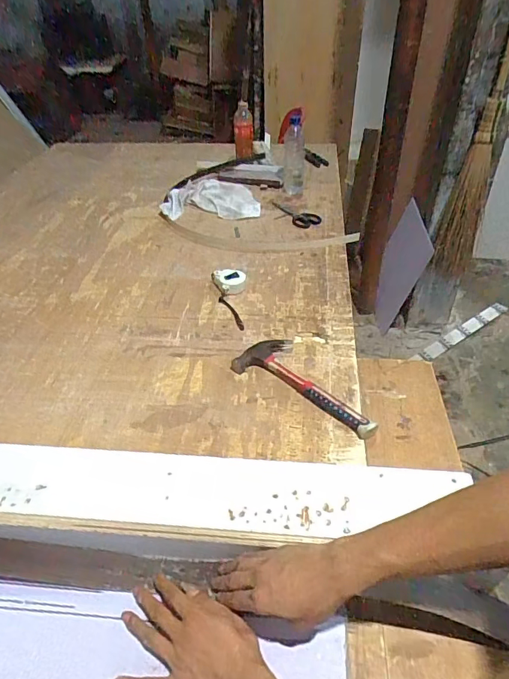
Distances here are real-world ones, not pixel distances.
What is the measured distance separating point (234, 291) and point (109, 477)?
0.516 m

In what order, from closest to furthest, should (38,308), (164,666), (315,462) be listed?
(164,666), (315,462), (38,308)

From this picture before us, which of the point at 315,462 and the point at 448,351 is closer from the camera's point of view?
the point at 315,462

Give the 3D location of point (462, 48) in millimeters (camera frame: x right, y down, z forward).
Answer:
(673, -940, 1416)

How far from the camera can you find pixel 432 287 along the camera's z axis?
6.901 feet

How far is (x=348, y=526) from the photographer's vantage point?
1.862ft

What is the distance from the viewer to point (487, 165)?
1626 mm

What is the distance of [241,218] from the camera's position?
1.343 metres

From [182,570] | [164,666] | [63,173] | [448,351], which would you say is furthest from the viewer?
[448,351]

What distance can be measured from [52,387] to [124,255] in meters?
0.519

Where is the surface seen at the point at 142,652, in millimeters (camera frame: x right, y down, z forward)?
(-122, 342, 479)

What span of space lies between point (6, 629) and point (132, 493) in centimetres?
20.0

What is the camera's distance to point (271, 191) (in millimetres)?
1496

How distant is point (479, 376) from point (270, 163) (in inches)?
50.11

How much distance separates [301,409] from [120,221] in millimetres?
970

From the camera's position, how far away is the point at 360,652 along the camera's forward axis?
47.6 cm

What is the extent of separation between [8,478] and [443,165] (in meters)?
1.933

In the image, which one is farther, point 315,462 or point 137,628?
point 315,462

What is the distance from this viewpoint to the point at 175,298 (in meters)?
1.027

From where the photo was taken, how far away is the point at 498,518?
37.1 cm

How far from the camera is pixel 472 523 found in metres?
0.379

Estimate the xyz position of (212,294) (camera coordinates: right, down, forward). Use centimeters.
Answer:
(-9.5, -10.3, 100.0)

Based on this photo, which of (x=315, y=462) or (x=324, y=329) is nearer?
(x=315, y=462)
